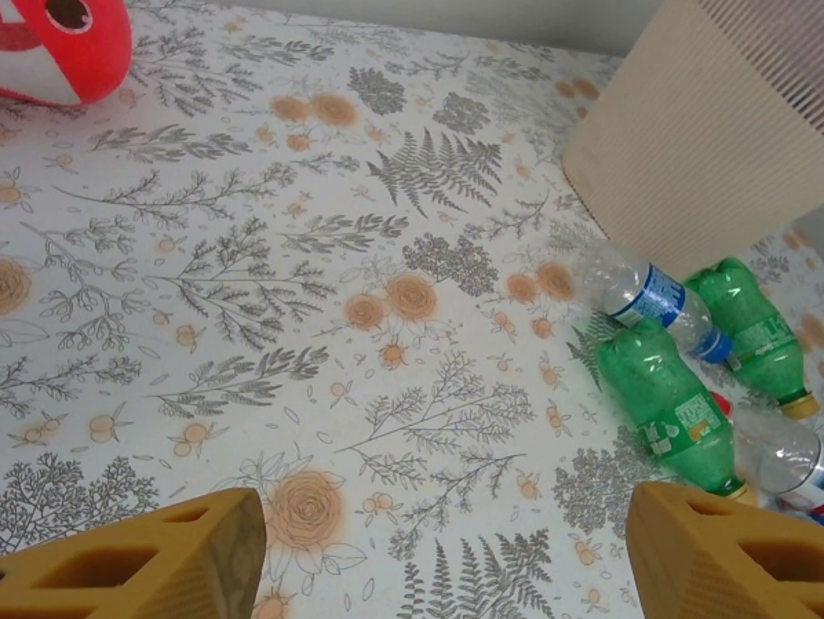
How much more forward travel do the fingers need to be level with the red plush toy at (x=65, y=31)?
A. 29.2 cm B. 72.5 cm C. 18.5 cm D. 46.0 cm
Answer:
A.
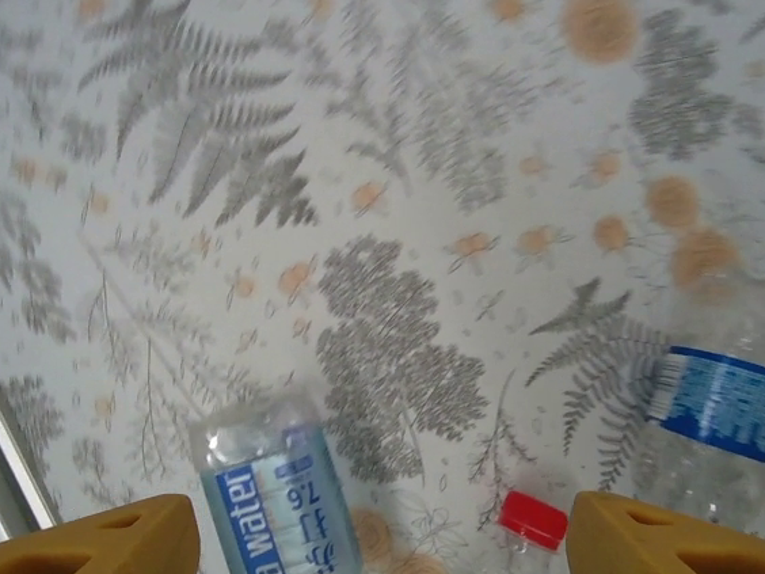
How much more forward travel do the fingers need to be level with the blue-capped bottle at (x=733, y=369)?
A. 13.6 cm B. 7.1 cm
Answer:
A.
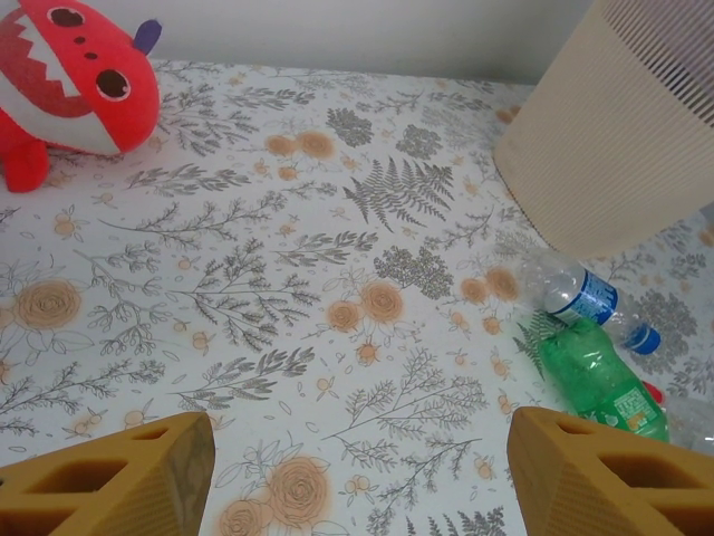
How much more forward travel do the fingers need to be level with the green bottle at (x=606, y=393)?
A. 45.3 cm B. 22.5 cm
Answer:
B.
